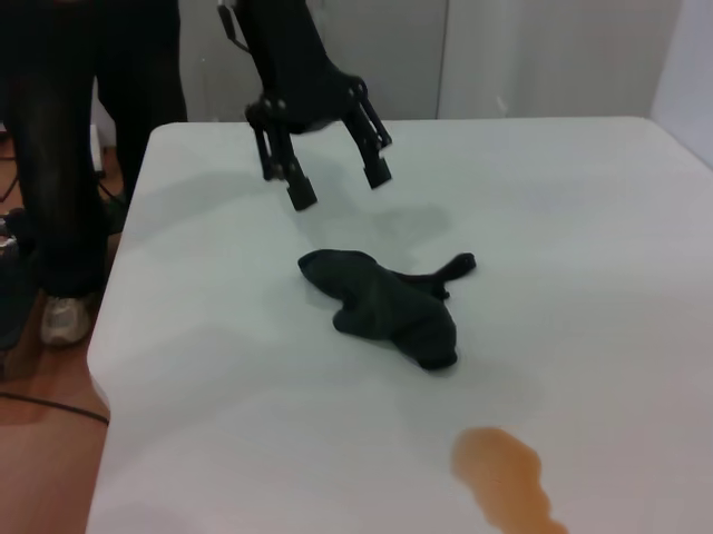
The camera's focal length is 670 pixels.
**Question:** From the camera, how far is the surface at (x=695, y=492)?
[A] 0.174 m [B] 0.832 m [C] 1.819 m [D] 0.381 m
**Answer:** [D]

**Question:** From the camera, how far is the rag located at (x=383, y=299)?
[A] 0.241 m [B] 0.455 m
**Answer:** [B]

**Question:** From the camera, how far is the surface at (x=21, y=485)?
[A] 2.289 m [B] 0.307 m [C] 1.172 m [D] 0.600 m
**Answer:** [C]

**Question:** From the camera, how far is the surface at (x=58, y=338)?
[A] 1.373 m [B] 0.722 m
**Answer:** [A]

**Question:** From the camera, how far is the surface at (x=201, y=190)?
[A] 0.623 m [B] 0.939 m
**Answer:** [A]

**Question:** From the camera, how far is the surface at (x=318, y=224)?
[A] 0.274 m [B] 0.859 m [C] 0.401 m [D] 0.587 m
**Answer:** [D]

